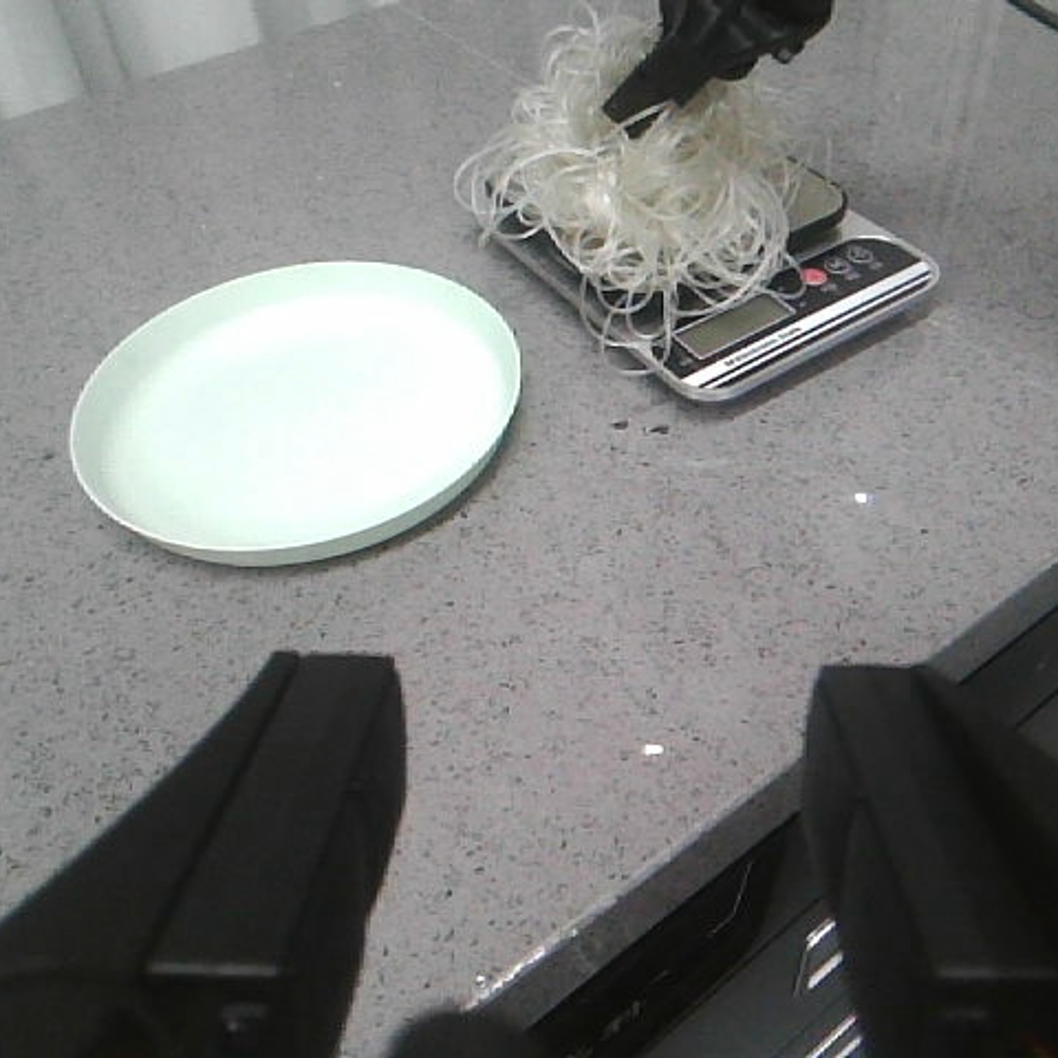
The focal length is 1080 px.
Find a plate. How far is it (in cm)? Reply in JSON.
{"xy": [305, 408], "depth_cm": 46.8}
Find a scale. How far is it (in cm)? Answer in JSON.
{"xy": [858, 276], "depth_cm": 49.2}
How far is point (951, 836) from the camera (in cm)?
8.8
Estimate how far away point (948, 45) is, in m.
0.710
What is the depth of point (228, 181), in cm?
62.3
